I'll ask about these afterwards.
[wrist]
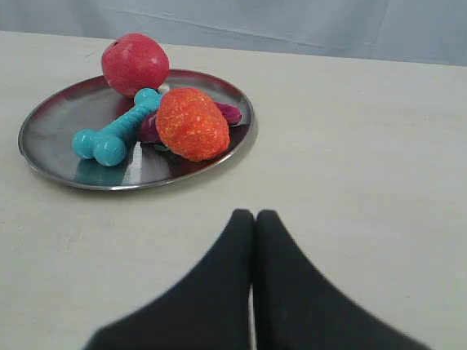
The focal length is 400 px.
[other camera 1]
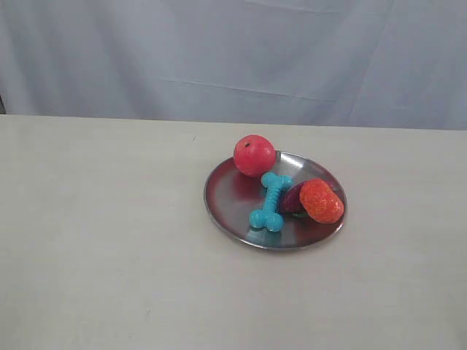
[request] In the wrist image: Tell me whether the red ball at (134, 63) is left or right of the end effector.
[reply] Looks like left.
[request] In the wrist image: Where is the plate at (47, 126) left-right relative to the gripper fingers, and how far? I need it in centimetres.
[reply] 22.9 centimeters to the left or so.
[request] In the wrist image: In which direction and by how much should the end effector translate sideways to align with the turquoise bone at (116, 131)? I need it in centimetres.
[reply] Approximately 13.7 centimeters to the left.
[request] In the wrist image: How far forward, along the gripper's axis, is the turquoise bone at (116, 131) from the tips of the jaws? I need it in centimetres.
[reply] Around 31.2 centimeters to go.
